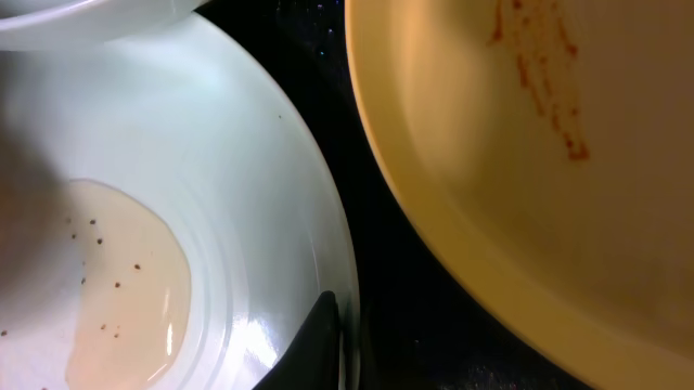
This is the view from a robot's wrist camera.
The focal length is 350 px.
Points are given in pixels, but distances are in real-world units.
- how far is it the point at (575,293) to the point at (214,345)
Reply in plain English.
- Straight line: 3.9 inches.
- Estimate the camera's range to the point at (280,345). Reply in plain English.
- Looks like 3.9 inches.
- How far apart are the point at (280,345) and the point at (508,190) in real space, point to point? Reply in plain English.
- That's roughly 2.9 inches.
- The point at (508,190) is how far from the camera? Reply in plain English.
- It's about 3.3 inches away.
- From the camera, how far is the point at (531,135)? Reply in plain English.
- Approximately 3.3 inches.
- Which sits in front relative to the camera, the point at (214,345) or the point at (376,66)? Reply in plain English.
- The point at (376,66) is nearer the lens.
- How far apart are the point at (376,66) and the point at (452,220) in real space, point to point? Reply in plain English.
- Roughly 1.6 inches.
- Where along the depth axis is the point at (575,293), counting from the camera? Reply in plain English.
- It's roughly 3.2 inches from the lens.
